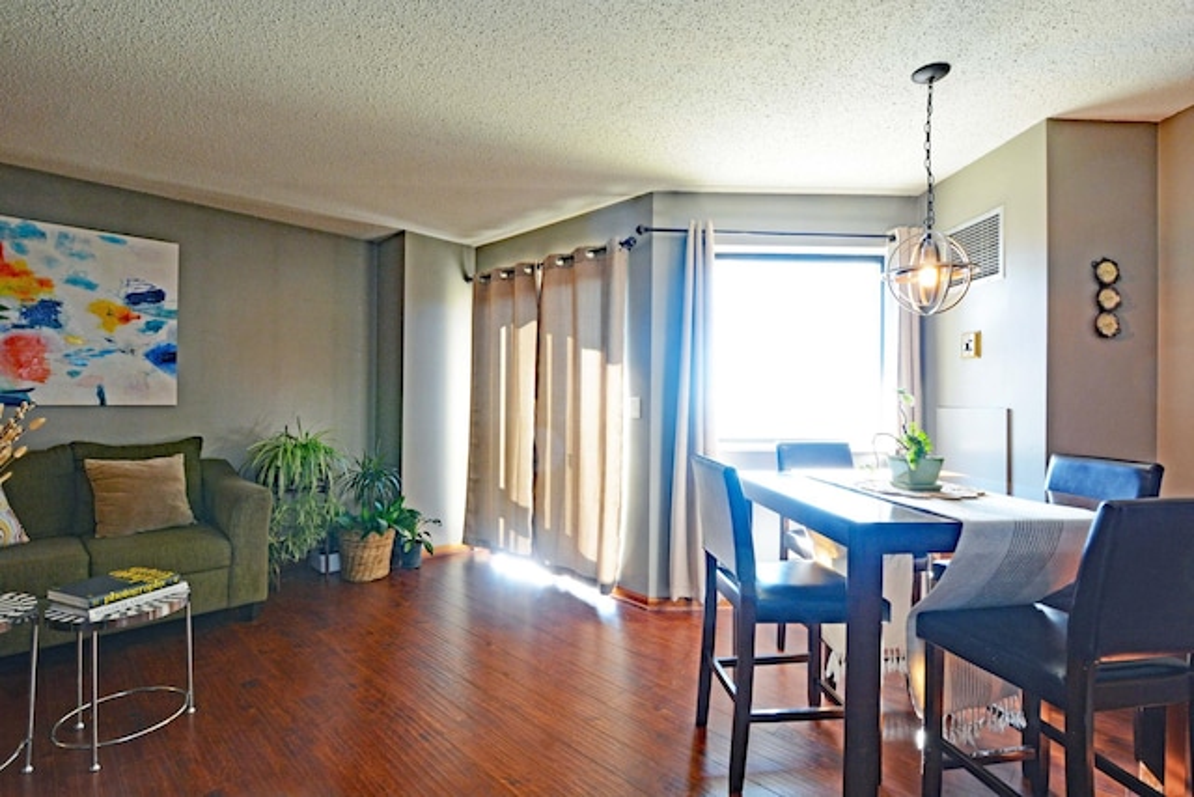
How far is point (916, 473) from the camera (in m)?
2.273
